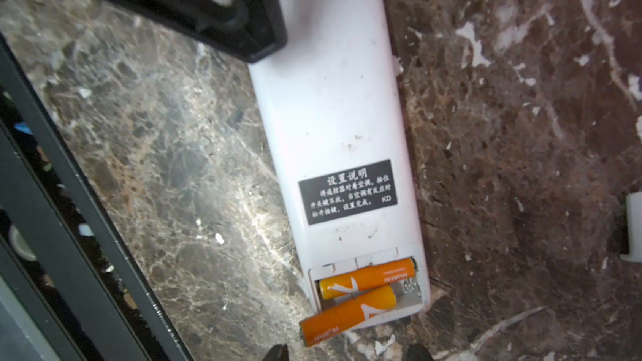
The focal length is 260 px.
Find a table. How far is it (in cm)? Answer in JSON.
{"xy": [536, 95], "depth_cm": 11.5}
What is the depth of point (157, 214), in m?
0.119
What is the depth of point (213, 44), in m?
0.070
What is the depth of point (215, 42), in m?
0.069
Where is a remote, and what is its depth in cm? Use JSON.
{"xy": [338, 114], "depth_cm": 9.6}
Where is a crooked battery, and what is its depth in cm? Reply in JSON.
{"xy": [346, 315], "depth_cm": 10.7}
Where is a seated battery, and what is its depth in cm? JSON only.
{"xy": [366, 279], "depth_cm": 10.9}
